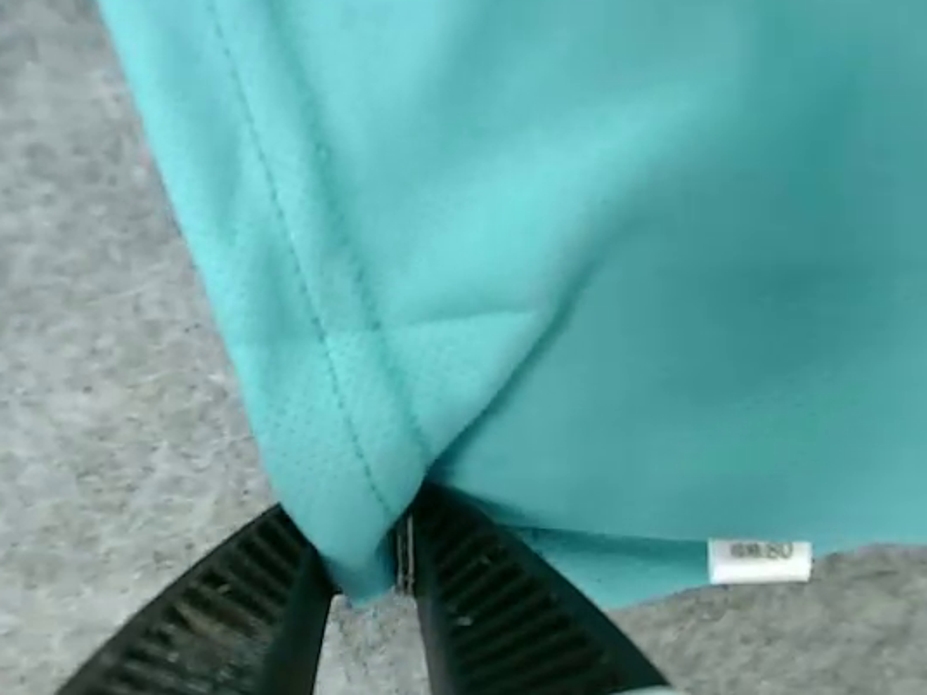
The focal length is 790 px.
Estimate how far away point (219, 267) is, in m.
0.10
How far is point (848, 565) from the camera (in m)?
0.12
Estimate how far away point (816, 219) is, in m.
0.10
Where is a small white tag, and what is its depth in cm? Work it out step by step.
Position in the image: (756, 558)
Edge pixels: (707, 562), (811, 562)
Span in the image = 811 - 707 = 104 px
True span: about 1.5 cm
Depth = focal length * true span / span in the image = 790 * 1.5 / 104 = 11.4 cm
